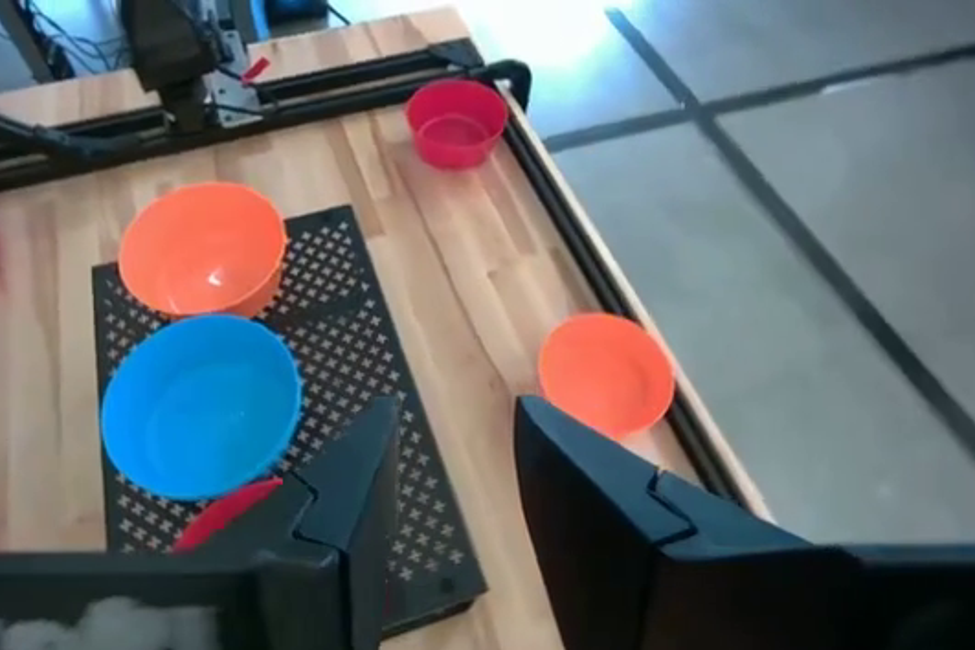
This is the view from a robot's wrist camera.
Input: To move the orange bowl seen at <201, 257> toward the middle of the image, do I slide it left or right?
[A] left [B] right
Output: [B] right
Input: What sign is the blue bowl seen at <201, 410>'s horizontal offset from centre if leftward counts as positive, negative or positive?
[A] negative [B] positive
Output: [B] positive
